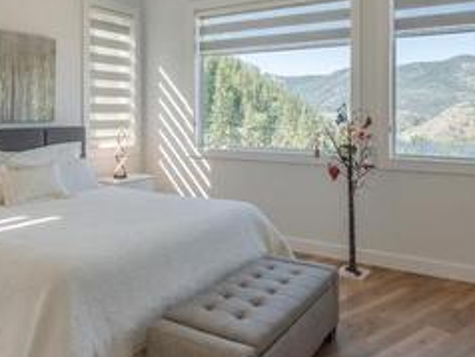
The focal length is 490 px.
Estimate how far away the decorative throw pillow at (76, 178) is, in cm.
382.6
